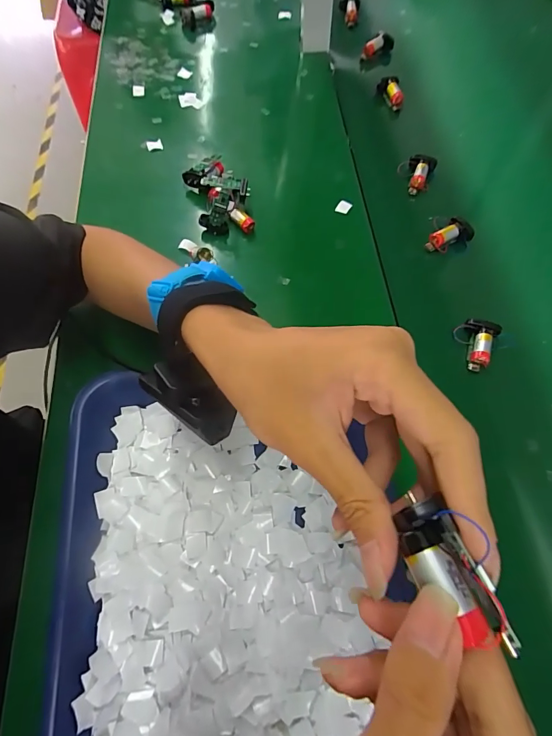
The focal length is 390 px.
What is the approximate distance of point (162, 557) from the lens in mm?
295

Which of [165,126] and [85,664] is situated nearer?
[85,664]

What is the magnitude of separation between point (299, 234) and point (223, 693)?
0.442 metres

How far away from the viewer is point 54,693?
0.249m

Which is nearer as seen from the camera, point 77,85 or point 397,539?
point 397,539

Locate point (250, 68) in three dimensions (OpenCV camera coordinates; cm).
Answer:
(-3.8, -44.7, 58.0)

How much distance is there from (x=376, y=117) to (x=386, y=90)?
0.880 ft

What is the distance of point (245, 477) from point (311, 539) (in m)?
0.072

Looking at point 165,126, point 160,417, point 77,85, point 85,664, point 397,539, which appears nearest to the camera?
point 397,539

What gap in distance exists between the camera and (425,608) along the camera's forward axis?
0.124m

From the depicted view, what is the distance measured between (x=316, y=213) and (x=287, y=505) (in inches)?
13.52

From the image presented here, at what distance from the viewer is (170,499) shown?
0.313 m

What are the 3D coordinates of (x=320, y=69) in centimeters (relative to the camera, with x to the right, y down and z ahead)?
(6.6, -44.4, 57.8)

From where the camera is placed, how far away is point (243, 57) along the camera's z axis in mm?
591

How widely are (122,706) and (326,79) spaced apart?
2.416ft

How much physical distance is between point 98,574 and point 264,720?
0.493 ft

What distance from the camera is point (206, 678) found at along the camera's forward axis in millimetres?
264

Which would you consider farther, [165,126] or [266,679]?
[165,126]

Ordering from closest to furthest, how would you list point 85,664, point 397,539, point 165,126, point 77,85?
point 397,539, point 85,664, point 165,126, point 77,85

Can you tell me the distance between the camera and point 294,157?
515mm

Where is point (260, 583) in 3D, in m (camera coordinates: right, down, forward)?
(-0.012, 0.161, 0.289)

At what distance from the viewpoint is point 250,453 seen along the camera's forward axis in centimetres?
33.7

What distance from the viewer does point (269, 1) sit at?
0.667 metres
